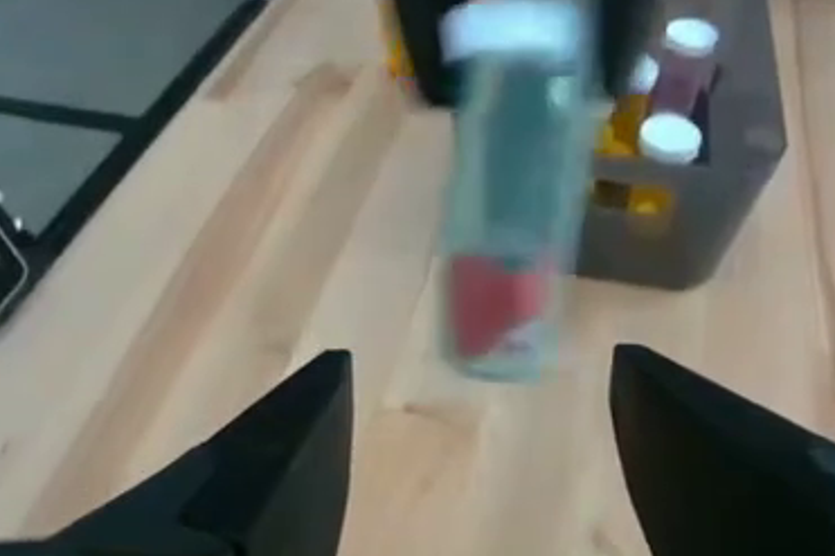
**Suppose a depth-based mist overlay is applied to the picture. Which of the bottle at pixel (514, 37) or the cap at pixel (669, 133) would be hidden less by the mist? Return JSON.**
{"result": "the bottle"}

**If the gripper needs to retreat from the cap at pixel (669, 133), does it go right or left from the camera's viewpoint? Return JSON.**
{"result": "left"}

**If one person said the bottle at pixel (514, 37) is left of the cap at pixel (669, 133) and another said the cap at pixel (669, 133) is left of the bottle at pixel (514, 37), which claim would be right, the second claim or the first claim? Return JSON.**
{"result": "the first claim"}

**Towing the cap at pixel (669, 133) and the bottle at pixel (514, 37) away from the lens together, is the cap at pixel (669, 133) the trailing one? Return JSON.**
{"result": "no"}

